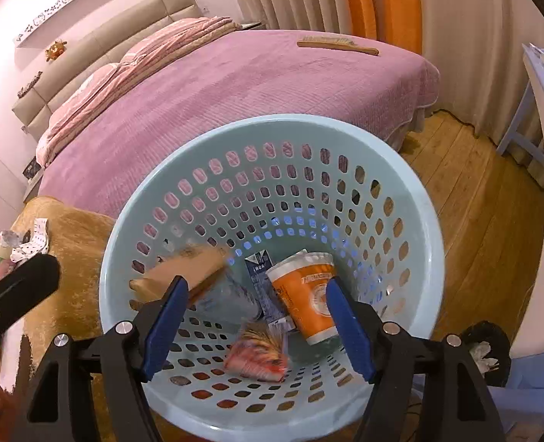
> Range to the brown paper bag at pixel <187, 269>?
Around 19.7 centimeters.
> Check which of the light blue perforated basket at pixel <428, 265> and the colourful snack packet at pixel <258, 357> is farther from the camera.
The colourful snack packet.
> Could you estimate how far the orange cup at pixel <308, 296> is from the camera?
Around 28.6 centimeters.
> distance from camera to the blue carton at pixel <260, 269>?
Around 34.5 centimeters.
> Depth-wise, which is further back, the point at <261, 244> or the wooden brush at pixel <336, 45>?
The wooden brush at pixel <336, 45>.
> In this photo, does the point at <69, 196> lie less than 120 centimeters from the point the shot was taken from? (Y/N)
Y.
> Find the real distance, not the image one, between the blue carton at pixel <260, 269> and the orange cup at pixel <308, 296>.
Around 9.0 centimeters.
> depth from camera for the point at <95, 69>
Around 119.0 centimeters.
